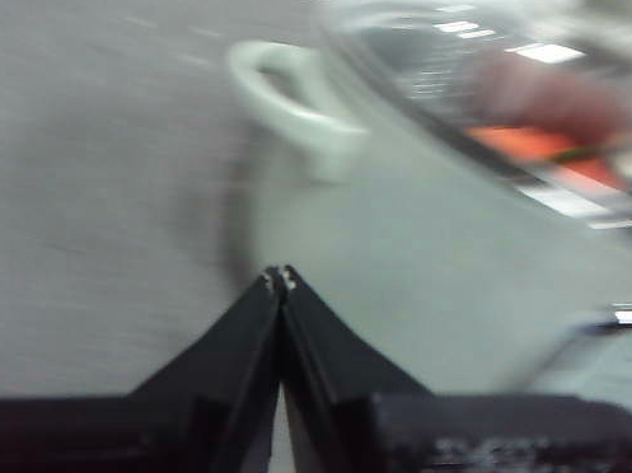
**Question:** Which side of the small orange-red pumpkin at pixel (x=535, y=144) is the midpoint between the side handle at pixel (x=296, y=111) and the small orange-red pumpkin at pixel (x=535, y=144), right or left?
**Answer:** Left

**Question:** In normalised coordinates running from -1 at the right edge to +1 at the left edge, is the small orange-red pumpkin at pixel (x=535, y=144)'s horizontal coordinate positive or negative?
**Answer:** Negative

